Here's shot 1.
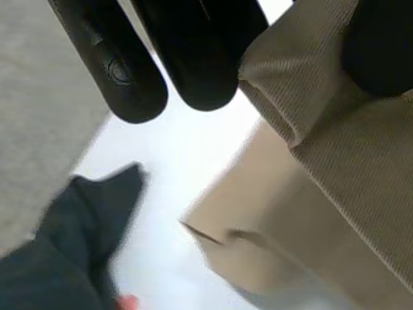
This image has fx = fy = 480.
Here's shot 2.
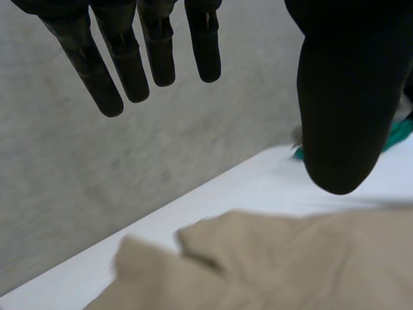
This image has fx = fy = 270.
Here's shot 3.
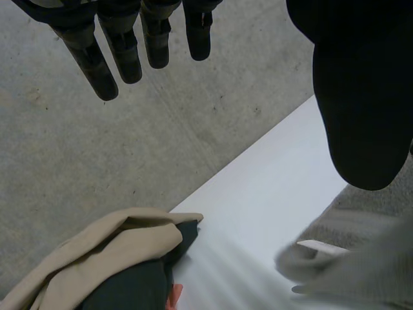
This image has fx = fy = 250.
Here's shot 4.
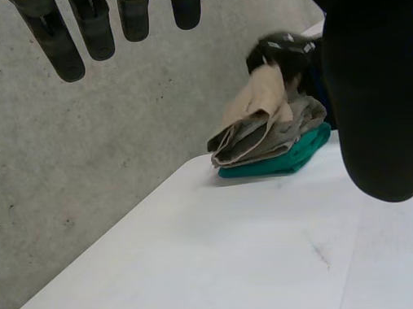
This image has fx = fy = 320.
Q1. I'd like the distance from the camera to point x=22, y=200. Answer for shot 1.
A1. 642 millimeters

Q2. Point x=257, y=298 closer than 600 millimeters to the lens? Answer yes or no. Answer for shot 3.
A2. yes

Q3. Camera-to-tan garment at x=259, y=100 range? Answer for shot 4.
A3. 613 millimeters

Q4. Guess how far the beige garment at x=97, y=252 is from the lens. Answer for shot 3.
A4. 348 millimeters

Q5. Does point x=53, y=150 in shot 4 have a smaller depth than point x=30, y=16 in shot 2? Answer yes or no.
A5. no

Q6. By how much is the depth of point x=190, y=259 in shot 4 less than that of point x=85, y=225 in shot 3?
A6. 109 millimeters

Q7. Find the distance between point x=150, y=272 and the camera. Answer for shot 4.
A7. 512 millimeters

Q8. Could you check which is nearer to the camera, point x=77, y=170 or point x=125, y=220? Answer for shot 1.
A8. point x=125, y=220

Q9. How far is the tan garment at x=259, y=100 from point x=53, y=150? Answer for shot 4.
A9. 441 millimeters

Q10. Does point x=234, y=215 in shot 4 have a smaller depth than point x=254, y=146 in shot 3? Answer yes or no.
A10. yes

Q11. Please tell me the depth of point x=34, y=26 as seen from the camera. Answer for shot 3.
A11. 552 millimeters

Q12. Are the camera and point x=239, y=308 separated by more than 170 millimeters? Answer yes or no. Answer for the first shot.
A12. yes

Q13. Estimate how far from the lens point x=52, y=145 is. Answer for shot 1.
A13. 646 millimeters

